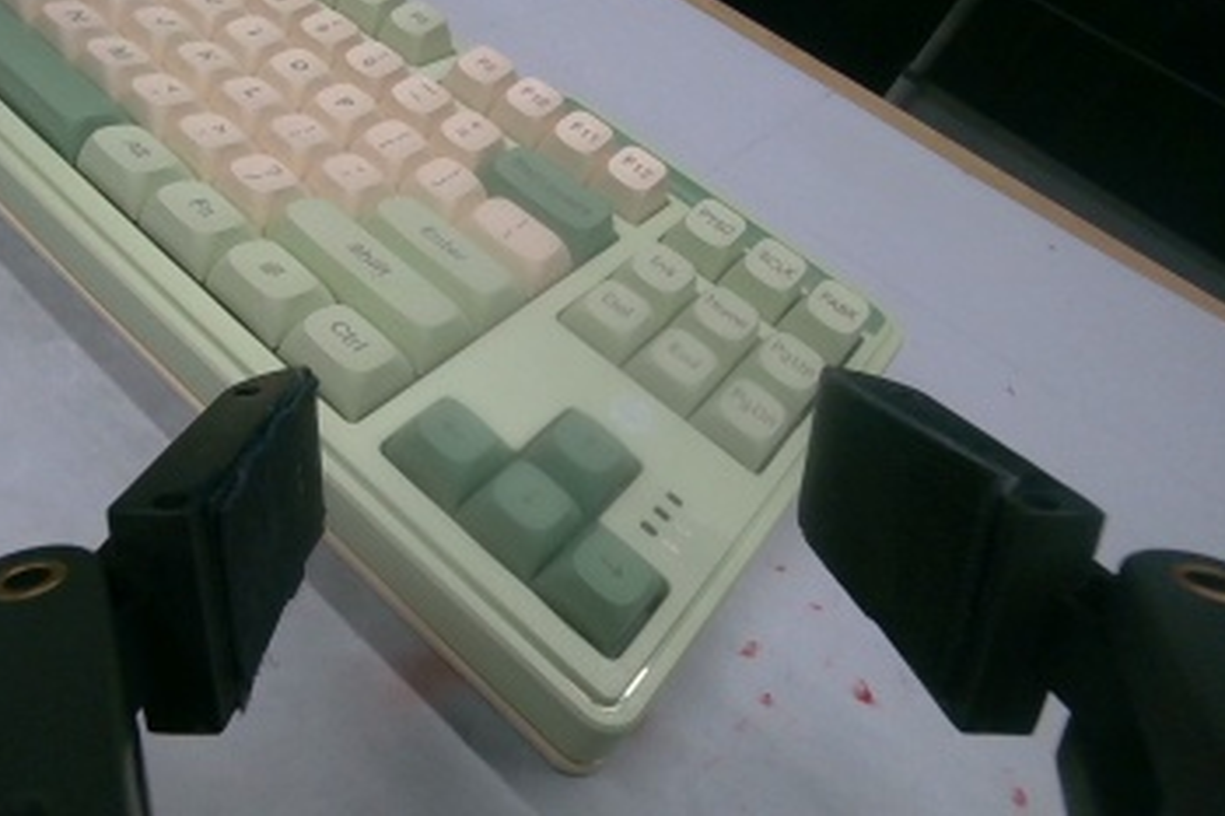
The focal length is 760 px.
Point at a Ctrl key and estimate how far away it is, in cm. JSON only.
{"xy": [337, 344], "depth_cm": 15.0}
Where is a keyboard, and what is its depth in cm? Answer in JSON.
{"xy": [327, 197], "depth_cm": 18.3}
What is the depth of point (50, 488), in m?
0.145
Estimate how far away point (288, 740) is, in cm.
12.9
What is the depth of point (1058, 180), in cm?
138.3
